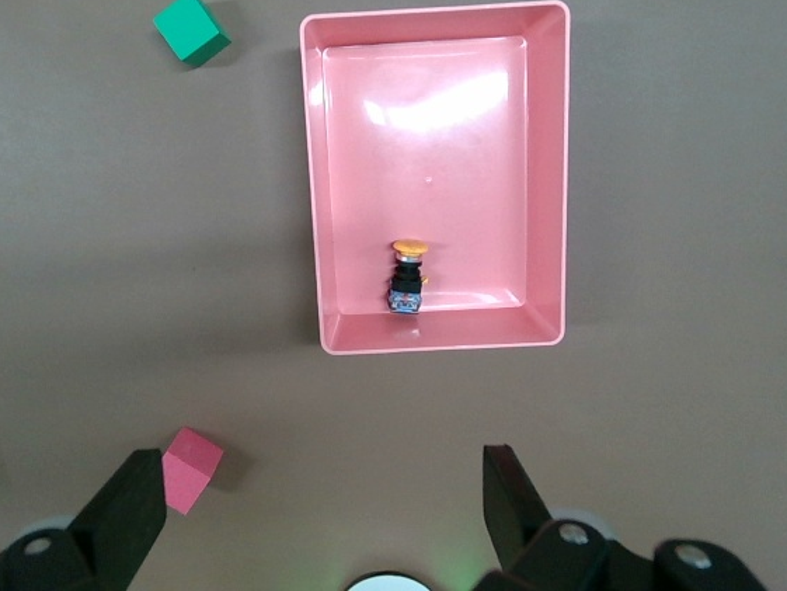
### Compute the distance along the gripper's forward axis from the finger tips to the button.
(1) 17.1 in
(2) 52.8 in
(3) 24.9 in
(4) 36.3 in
(1)

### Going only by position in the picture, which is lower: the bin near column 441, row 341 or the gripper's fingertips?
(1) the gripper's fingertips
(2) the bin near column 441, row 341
(1)

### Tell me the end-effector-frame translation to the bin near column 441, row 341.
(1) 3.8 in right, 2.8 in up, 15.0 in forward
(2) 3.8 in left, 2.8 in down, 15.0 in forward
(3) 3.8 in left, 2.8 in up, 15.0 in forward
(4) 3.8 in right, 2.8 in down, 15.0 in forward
(4)

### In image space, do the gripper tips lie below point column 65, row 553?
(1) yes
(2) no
(2)

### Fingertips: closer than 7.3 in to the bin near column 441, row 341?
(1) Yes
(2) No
(2)

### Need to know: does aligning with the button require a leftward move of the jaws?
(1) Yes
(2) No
(2)

